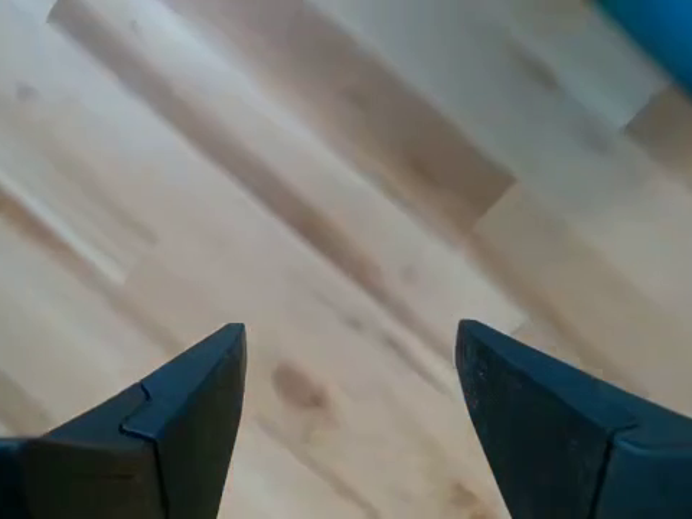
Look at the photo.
the spot at pixel (67, 100) z distance from camera	0.23 m.
3D dist the spot at pixel (552, 265) to the spot at pixel (483, 33)	0.11 m.
the spot at pixel (633, 312) depth value	0.23 m.
distance camera to the spot at pixel (552, 265)	0.23 m.
